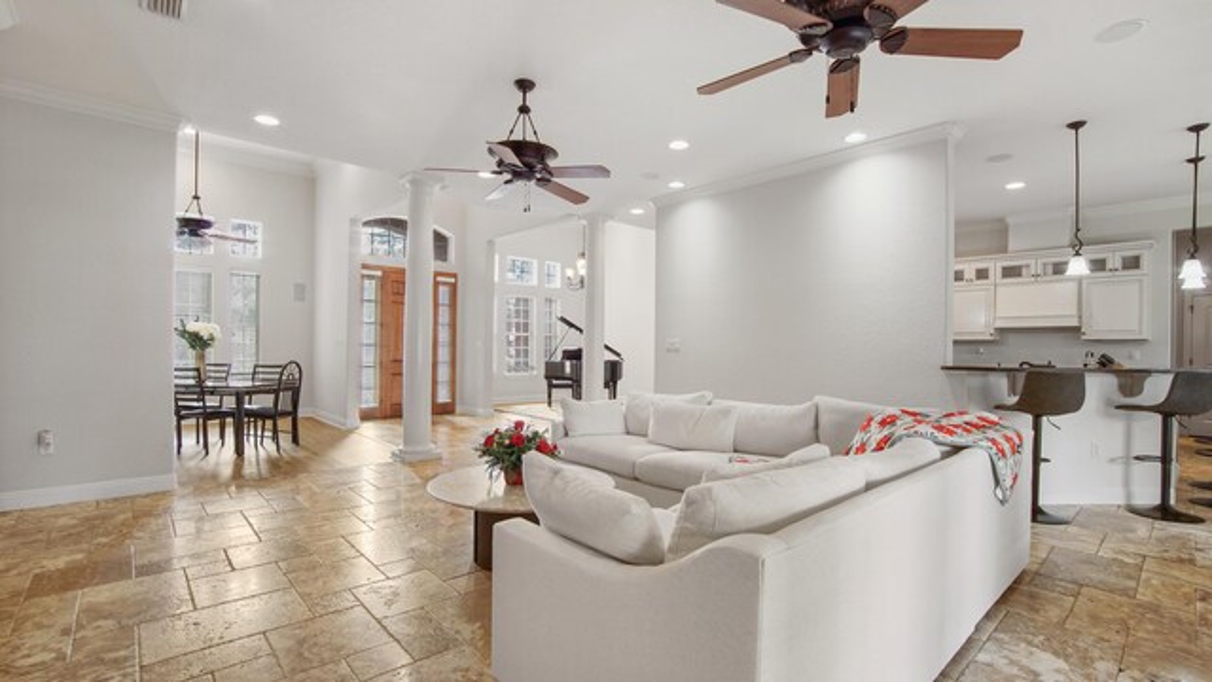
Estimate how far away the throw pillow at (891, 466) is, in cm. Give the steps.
Edge pixels: (865, 481), (945, 448)
Actual size ≈ 33.8 cm
Apparent size = √((945 − 865)² + (481 − 448)²) = 87 px
Focal length ≈ 570 px
Distance = focal length × actual size ÷ apparent size = 570 × 33.8 ÷ 87 = 221.4 cm
